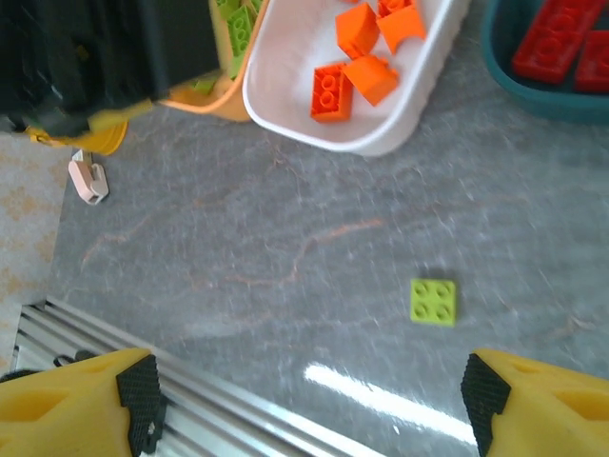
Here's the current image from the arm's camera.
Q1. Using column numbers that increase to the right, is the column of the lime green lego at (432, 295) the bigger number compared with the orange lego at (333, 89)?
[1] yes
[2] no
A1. [1] yes

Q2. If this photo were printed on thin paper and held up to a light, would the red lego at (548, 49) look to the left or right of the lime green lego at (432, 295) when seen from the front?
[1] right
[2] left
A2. [1] right

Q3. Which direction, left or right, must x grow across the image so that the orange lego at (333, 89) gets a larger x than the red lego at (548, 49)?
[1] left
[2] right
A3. [1] left

